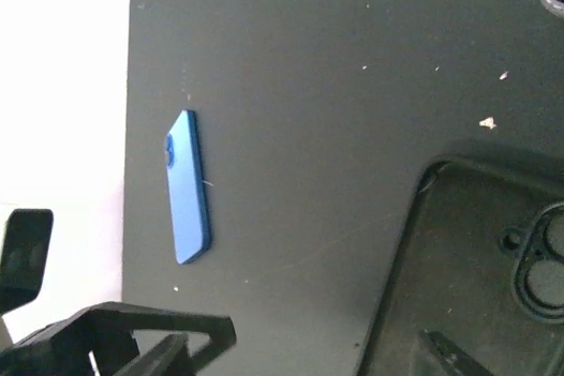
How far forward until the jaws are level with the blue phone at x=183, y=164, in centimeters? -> 31.9
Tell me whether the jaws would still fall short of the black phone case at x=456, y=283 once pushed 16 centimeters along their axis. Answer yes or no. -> No
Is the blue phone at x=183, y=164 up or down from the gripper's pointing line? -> down
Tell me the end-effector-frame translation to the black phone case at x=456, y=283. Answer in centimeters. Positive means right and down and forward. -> [+6.4, +3.1, +7.2]
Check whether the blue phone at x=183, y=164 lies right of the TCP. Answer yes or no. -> No
